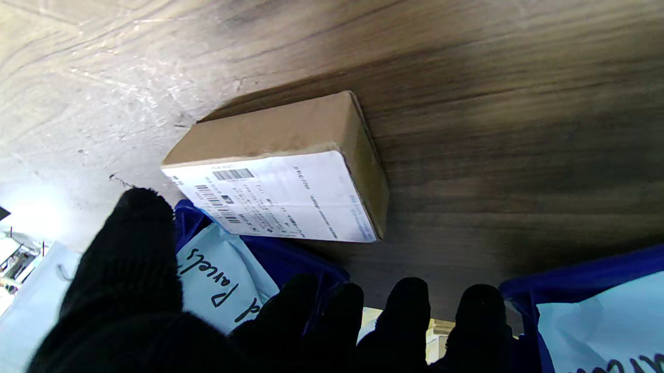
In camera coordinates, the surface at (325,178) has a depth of 13.7 cm.
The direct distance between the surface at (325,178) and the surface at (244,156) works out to 4.4 cm.
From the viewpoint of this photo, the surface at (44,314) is 67.4 cm away.
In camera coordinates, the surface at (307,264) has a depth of 27.3 cm.
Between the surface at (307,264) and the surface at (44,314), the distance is 79.9 cm.
